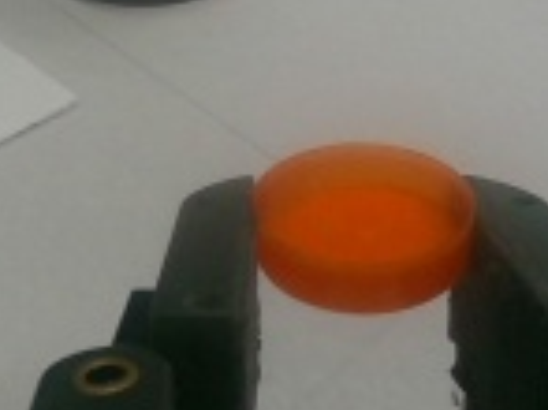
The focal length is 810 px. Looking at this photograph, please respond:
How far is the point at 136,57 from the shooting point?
24.1 cm

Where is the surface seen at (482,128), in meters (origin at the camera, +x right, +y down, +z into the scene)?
(0.058, -0.021, 0.223)

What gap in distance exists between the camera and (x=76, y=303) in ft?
0.582

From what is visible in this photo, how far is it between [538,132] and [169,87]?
104 mm

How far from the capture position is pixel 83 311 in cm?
17.6

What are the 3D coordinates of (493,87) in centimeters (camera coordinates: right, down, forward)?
(6.4, -3.4, 23.5)

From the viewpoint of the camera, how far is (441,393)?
0.164m

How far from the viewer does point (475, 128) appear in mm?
223

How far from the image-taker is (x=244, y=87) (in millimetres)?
232

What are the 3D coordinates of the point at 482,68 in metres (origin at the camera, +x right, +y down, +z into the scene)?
(0.063, -0.041, 0.242)

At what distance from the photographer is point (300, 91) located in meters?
0.232

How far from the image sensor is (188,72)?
23.6 centimetres

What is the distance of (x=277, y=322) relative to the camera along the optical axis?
0.574 ft
